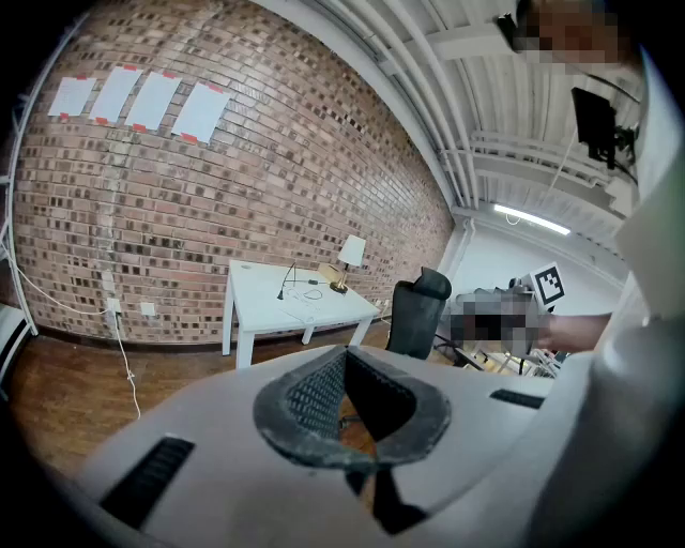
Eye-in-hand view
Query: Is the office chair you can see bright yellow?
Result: No, the office chair is black.
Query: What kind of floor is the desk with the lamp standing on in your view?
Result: A brown wooden floor
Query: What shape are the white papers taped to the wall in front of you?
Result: Rectangular
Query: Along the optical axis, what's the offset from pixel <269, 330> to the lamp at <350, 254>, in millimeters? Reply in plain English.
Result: The lamp at <350, 254> sits 477mm further back.
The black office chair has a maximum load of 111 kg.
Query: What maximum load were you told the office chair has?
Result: 111 kg
